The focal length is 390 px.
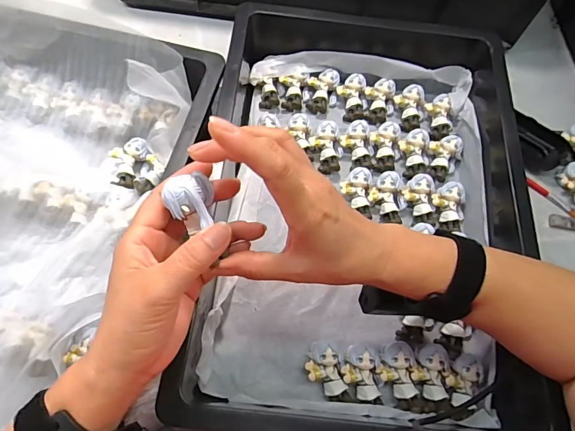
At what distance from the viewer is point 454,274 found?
282mm

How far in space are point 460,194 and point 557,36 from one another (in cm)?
32.2

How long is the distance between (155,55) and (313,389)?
375 millimetres

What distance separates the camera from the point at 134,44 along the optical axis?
40.5 cm

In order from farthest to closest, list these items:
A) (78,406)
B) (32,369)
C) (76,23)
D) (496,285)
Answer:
(76,23), (32,369), (496,285), (78,406)

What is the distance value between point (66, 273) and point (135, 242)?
5.88 inches

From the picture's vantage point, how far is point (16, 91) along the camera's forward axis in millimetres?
445

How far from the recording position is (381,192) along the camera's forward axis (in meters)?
0.449

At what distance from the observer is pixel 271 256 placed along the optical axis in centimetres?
25.6

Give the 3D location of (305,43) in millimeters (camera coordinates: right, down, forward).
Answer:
(24, -234, 538)

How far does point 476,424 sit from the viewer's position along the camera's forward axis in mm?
337

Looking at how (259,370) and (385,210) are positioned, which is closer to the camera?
(259,370)

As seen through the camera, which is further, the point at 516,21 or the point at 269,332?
the point at 516,21

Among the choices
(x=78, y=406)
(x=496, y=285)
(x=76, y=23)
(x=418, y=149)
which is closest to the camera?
(x=78, y=406)

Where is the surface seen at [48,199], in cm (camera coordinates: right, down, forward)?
(-24.6, -1.5, 39.4)

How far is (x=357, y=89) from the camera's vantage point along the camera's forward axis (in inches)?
19.88

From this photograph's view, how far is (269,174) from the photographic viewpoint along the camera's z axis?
214 millimetres

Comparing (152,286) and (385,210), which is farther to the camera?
(385,210)

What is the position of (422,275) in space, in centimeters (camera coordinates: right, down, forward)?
(9.7, 4.4, 27.9)

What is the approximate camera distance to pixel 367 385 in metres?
0.351

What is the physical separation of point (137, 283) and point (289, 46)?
433mm

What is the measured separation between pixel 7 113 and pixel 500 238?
564 millimetres

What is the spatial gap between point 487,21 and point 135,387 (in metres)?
0.586
